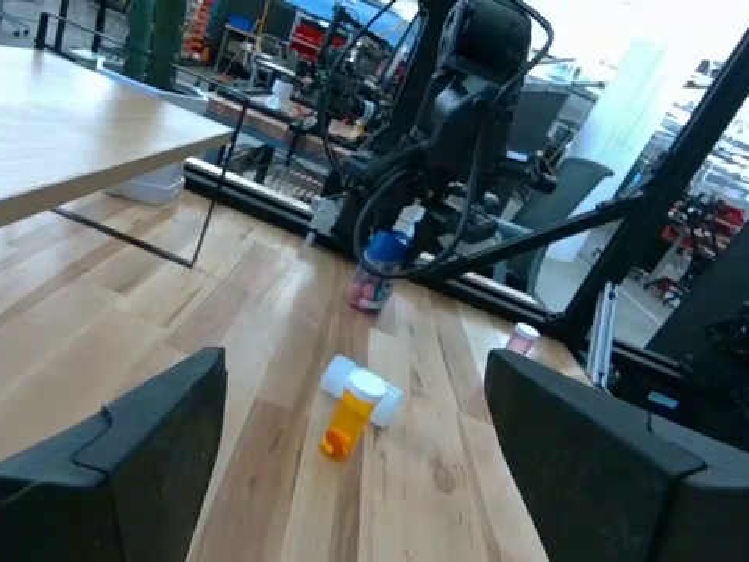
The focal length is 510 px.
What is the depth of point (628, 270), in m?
0.71
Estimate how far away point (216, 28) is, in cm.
339.6
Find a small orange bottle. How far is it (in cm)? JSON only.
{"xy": [365, 391], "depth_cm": 32.7}
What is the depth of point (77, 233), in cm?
49.6
